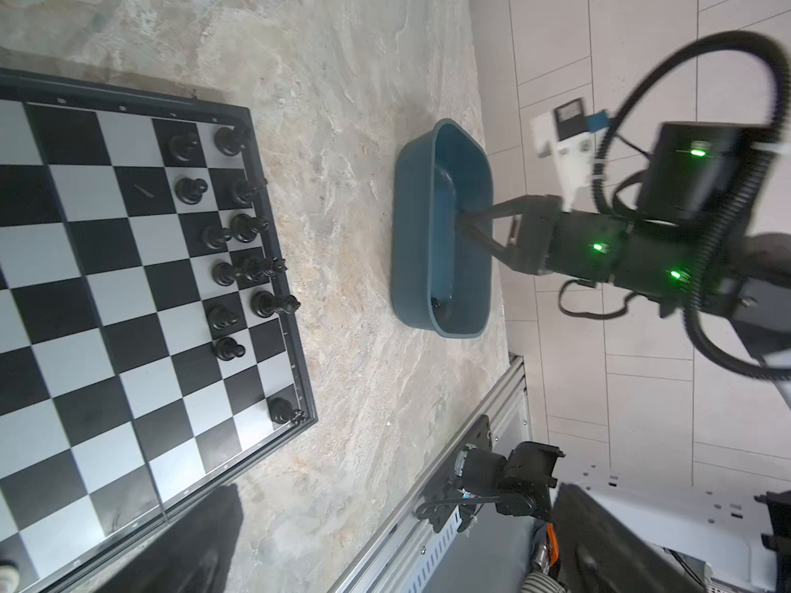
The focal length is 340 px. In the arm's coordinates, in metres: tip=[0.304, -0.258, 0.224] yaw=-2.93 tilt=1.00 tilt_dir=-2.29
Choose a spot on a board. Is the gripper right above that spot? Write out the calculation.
Board: pixel (102, 417)
Where the gripper would land: (149, 408)
Gap right in the picture ~ -0.023 m
Gap up in the picture ~ -0.001 m
Picture right, in the arm's axes = (cos(yaw), sin(yaw)) = (cos(-2.93), sin(-2.93)) = (-0.978, -0.210)
Picture up, in the arm's axes = (-sin(yaw), cos(yaw)) = (0.210, -0.978)
Move = gap right * picture right + gap up * picture up = -0.023 * (-0.978, -0.210) + (-0.001) * (0.210, -0.978) = (0.022, 0.006) m
Target = tip + move = (0.304, -0.258) + (0.022, 0.006) = (0.326, -0.252) m
Length of the move = sqrt(0.022**2 + 0.006**2) = 0.023 m
Lined up (within 0.02 m)? 0.023 >= 0.02, so no
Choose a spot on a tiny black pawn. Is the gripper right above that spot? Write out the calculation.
Tiny black pawn: pixel (190, 189)
Where the gripper would land: (149, 408)
Gap right in the picture ~ 0.014 m
Gap up in the picture ~ 0.130 m
Picture right, in the arm's axes = (cos(yaw), sin(yaw)) = (cos(-2.93), sin(-2.93)) = (-0.978, -0.210)
Picture up, in the arm's axes = (-sin(yaw), cos(yaw)) = (0.210, -0.978)
Move = gap right * picture right + gap up * picture up = 0.014 * (-0.978, -0.210) + 0.130 * (0.210, -0.978) = (0.014, -0.130) m
Target = tip + move = (0.304, -0.258) + (0.014, -0.130) = (0.318, -0.388) m
Length of the move = sqrt(0.014**2 + (-0.130)**2) = 0.131 m
Lined up (within 0.02 m)? 0.131 >= 0.02, so no
